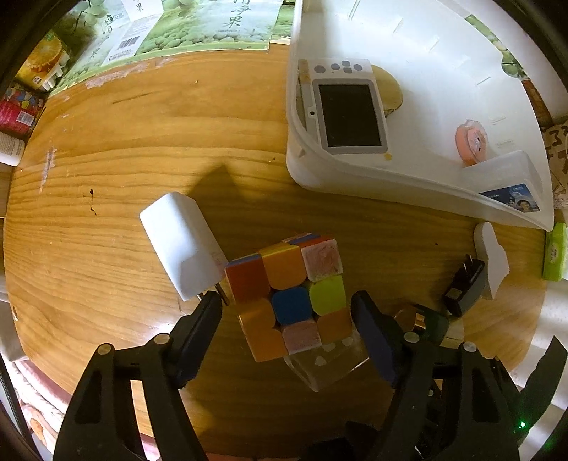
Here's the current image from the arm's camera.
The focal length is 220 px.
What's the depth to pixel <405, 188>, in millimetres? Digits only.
83

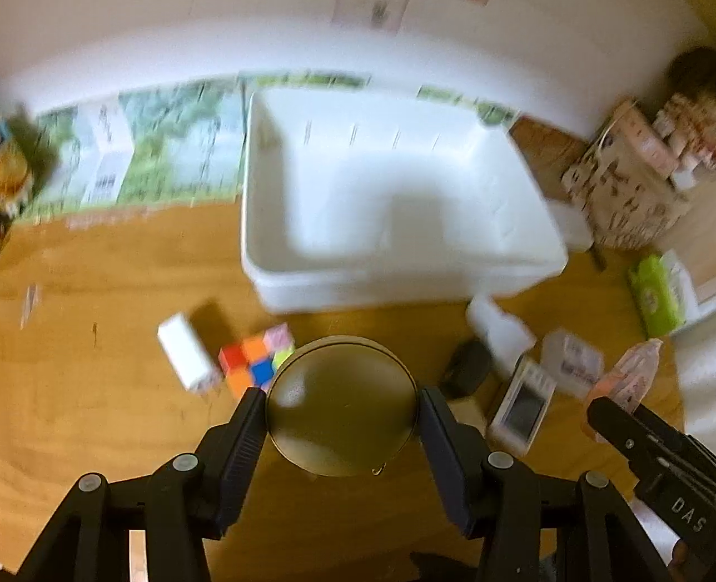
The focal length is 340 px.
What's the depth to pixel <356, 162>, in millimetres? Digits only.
410

